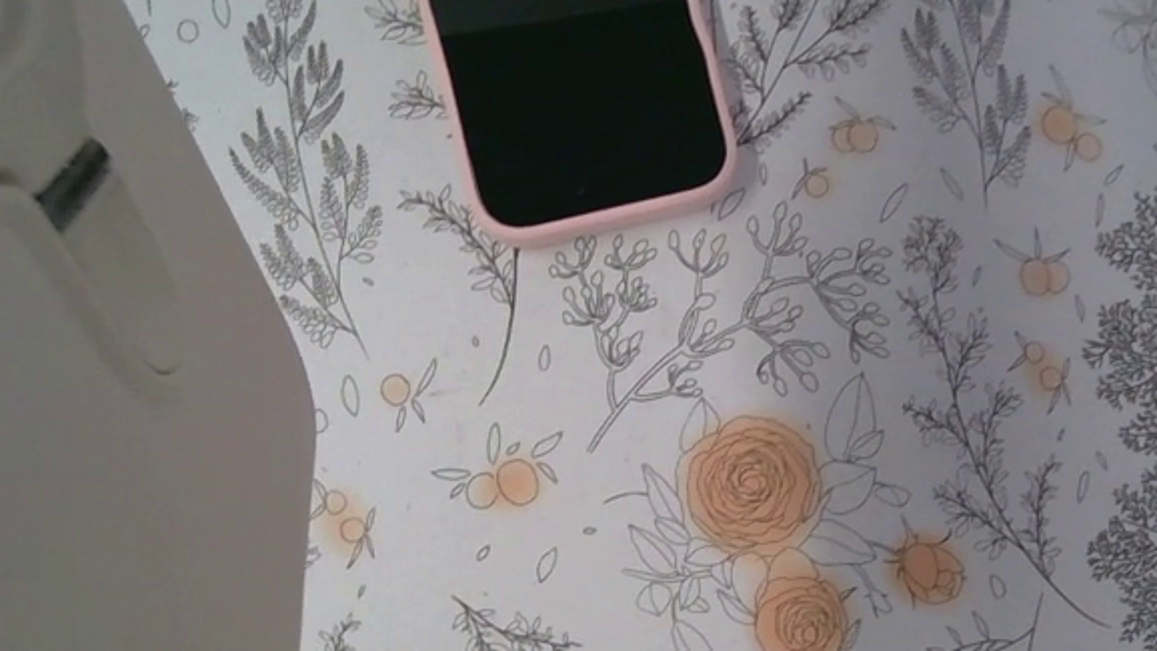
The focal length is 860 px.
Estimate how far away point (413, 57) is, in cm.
24.4
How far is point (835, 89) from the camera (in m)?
0.252
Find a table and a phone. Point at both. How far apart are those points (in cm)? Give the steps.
Table: pixel (1055, 601), depth ≈ 24.7 cm
Phone: pixel (573, 69), depth ≈ 23.4 cm
Difference across the image ≈ 20.2 cm
Depth difference = 24.7 − 23.4 = 1.3 cm
Distance = √(difference across the image² + depth difference²) = √(20.2² + 1.3²) = 20.2 cm
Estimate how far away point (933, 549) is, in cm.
24.6
